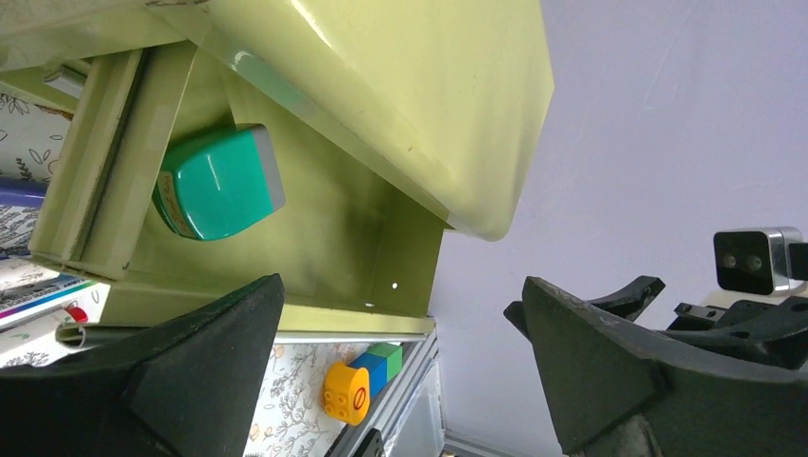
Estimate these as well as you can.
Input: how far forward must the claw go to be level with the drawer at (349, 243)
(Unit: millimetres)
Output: Estimated 107 mm.
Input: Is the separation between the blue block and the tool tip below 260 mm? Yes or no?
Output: no
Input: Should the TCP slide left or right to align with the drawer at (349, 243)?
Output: That's left.
